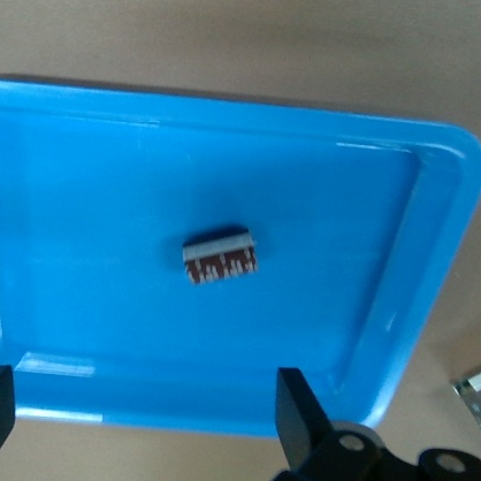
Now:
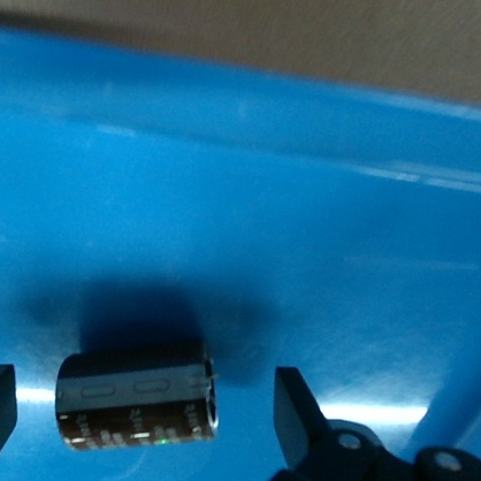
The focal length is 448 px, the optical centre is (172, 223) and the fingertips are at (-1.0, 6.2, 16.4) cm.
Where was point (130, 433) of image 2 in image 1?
[219, 266]
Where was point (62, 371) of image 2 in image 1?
[183, 245]
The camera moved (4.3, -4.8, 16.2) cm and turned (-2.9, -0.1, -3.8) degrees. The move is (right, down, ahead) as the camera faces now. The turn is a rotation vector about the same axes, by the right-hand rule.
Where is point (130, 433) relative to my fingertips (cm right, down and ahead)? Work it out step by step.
In image 1: (219, 266)
Lens distortion: small
With the camera's turn undone = (219, 266) rotated by (2.9, 0.1, 3.8) degrees = (217, 246)
Shift in y = 246 − 433 = -187 px
Pixels from centre = 246 − 223 = 23 px
Depth = (focal length × move down − pixels from centre × move ahead) ÷ shift = (448 × (-4.8) − 23 × 16.2) ÷ (-187) = (-2150.4 − 372.6) ÷ (-187) = -2523 ÷ (-187) = 13.5 cm
Right of the camera = (x − centre x) × depth ÷ focal length = (130 − 172) × 13.5 ÷ 448 = -1.3 cm
Down from the camera = (y − centre y) × depth ÷ focal length = (433 − 223) × 13.5 ÷ 448 = 6.3 cm
From the fingertips = (right, down, depth) − fingertips = (-1.3, 6.3, 13.5) − (-1.0, 6.2, 16.4) = (-0.3, 0.1, -2.9) cm
Between the fingers? maybe
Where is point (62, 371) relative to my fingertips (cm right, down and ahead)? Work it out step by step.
In image 1: (183, 245)
Lens distortion: small
With the camera's turn undone = (183, 245) rotated by (2.9, 0.1, 3.8) degrees = (183, 223)
Shift in y = 223 − 371 = -148 px
Pixels from centre = 223 − 223 = 0 px
Depth = (focal length × move down − pixels from centre × move ahead) ÷ shift = (448 × (-4.8) − 0 × 16.2) ÷ (-148) = (-2150.4 − 0) ÷ (-148) = -2150.4 ÷ (-148) = 14.5 cm
Right of the camera = (x − centre x) × depth ÷ focal length = (62 − 172) × 14.5 ÷ 448 = -3.6 cm
Down from the camera = (y − centre y) × depth ÷ focal length = (371 − 223) × 14.5 ÷ 448 = 4.8 cm
From the fingertips = (right, down, depth) − fingertips = (-3.6, 4.8, 14.5) − (-1.0, 6.2, 16.4) = (-2.6, -1.4, -1.9) cm
Between the fingers? maybe
